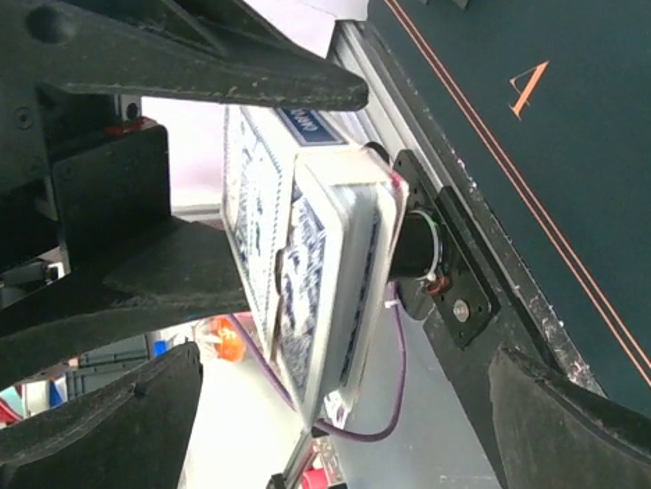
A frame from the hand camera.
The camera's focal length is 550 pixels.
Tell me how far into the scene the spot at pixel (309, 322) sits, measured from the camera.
Somewhere near 5.2 in.
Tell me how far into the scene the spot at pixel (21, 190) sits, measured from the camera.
Somewhere near 7.0 in.
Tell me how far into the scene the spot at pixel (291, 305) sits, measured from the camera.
Somewhere near 5.6 in.
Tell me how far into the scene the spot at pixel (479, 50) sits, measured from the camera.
Somewhere near 17.1 in.
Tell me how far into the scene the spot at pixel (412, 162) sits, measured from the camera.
Somewhere near 21.3 in.
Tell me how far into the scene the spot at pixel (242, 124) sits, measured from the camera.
Somewhere near 6.4 in.
